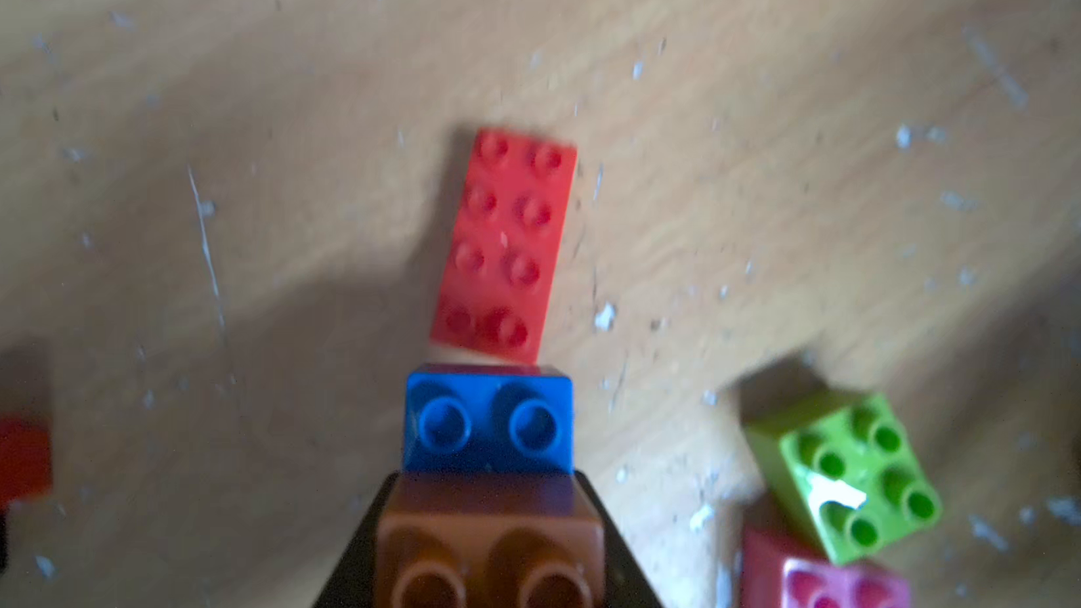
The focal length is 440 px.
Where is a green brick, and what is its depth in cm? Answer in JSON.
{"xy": [840, 468], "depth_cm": 11.4}
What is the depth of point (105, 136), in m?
0.157
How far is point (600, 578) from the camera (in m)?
0.063
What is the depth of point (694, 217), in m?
0.147
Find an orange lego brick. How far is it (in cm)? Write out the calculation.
Position in the image: (490, 553)
Opposite edges: (377, 551), (604, 551)
Span in pixels = 604 - 377 = 227 px
True span ≈ 3.3 cm
Distance = focal length * true span / span in pixels = 440 * 3.3 / 227 = 6.4 cm
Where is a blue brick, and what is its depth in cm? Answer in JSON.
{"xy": [482, 421], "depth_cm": 8.4}
